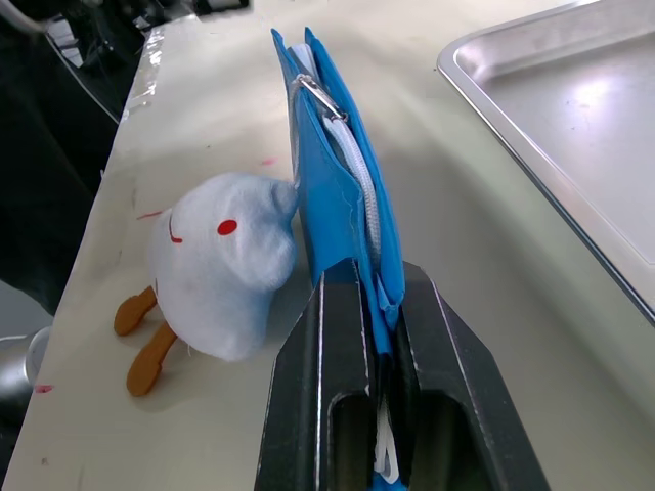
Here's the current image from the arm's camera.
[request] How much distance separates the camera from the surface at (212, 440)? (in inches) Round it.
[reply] 5 inches
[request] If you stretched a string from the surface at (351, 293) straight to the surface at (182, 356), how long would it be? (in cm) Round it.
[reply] 12 centimeters
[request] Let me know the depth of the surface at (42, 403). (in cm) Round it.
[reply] 16 centimeters
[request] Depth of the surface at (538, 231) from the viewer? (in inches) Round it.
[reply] 7 inches
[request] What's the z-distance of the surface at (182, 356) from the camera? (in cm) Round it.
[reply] 17 centimeters
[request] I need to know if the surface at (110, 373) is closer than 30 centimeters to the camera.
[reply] Yes
